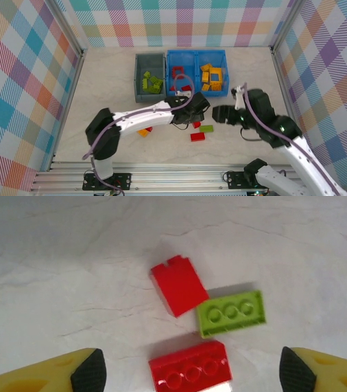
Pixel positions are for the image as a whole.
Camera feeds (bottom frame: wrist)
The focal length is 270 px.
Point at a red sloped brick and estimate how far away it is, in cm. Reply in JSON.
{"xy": [179, 286], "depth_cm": 21.1}
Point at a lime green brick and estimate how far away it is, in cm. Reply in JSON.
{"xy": [231, 311], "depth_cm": 24.6}
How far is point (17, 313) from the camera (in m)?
0.21
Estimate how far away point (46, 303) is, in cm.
21.2
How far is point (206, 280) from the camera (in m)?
0.25
